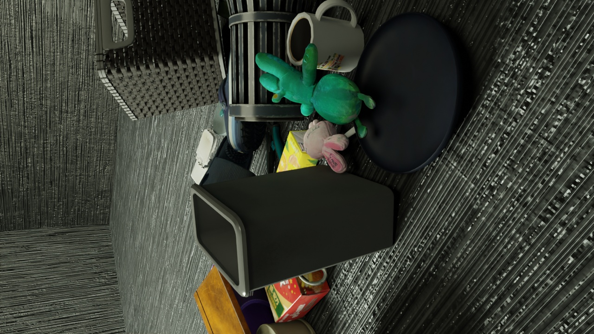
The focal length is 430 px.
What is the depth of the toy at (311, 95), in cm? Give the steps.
Edge pixels: (255, 56), (372, 109)
Real size ≈ 18.1 cm
Size in the image = √((372 - 255)² + (109 - 56)²) = 128 px
Depth = focal length × real size / size in the image = 430 × 18.1 / 128 = 60.8 cm
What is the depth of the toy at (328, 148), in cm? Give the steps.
Edge pixels: (303, 138), (346, 164)
Real size ≈ 7.7 cm
Size in the image = √((346 - 303)² + (164 - 138)²) = 50 px
Depth = focal length × real size / size in the image = 430 × 7.7 / 50 = 66.2 cm
